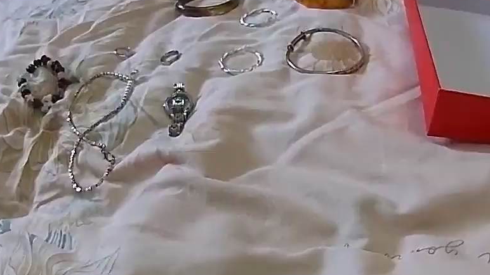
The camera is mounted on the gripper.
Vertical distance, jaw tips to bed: 5.9 centimeters
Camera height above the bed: 17.8 centimeters
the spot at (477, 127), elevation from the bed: 1.9 centimeters
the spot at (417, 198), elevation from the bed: 0.0 centimeters
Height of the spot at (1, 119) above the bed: 2.3 centimeters
